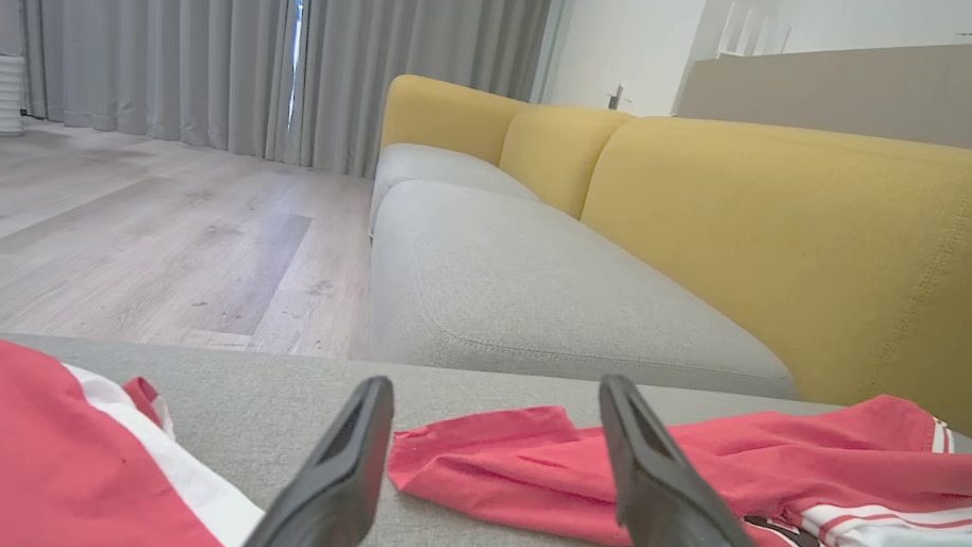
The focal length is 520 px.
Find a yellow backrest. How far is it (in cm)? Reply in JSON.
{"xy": [887, 251], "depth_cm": 68.1}
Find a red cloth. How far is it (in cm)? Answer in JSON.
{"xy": [514, 467], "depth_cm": 25.5}
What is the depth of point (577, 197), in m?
1.684
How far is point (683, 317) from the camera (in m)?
0.748
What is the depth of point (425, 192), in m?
1.292
